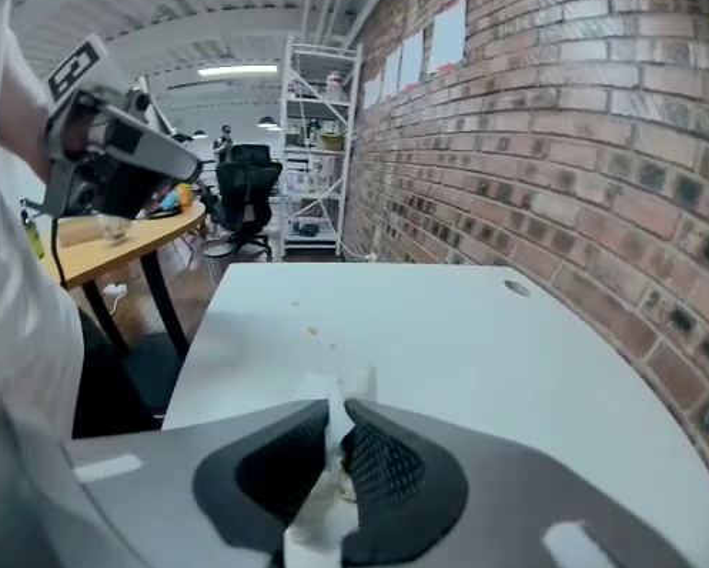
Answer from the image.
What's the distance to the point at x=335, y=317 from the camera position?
9.2 inches
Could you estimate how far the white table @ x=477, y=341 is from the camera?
8.9 inches
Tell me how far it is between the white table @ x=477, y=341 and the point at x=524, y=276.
13.4 inches
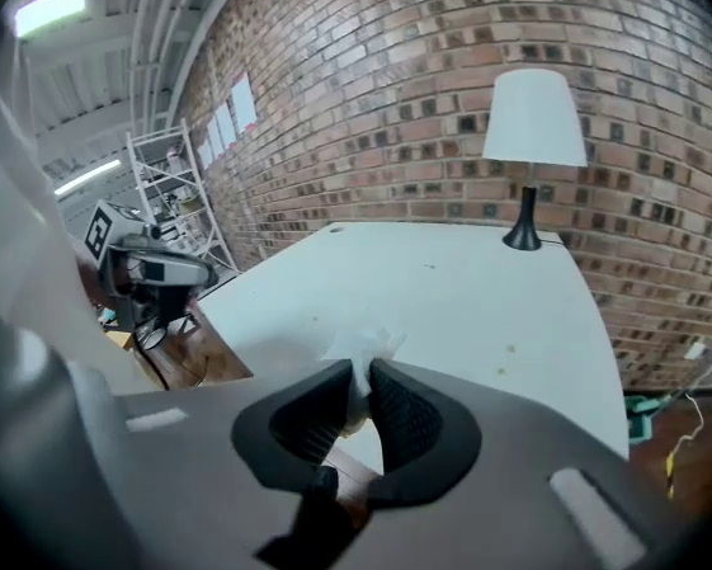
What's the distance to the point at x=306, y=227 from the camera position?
37.6 inches
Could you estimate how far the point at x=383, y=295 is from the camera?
13.0 inches
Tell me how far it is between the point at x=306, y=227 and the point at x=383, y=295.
30.1 inches
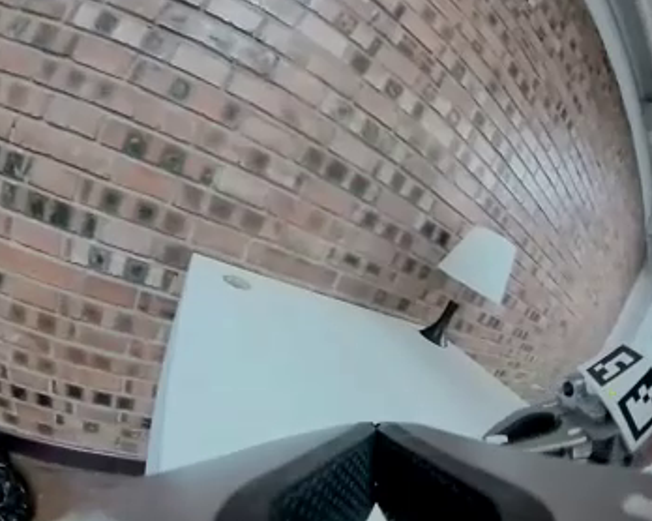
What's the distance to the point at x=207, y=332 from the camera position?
13.5 inches
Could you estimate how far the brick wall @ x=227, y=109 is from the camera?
20.5 inches
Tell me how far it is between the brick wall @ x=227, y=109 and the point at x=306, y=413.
21.5 inches
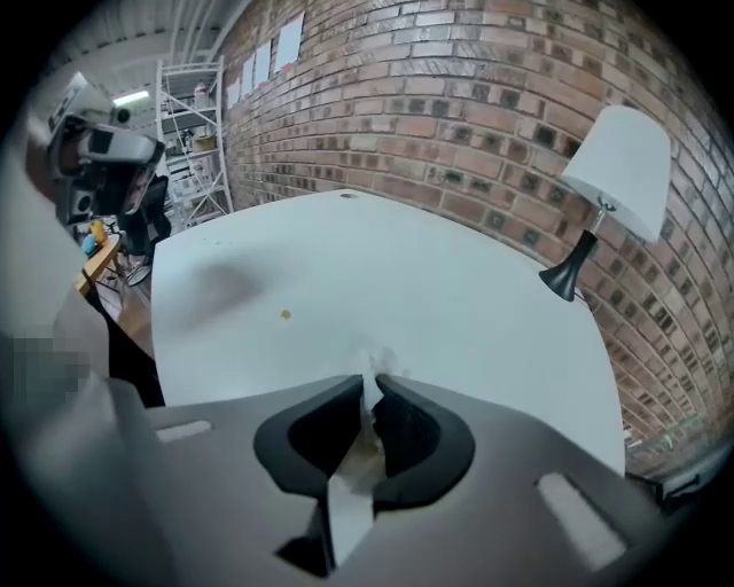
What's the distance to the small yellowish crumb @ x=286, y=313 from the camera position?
5.9 inches
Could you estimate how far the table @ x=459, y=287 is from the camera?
8.3 inches
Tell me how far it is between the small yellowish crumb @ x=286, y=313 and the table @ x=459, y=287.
8.0 inches
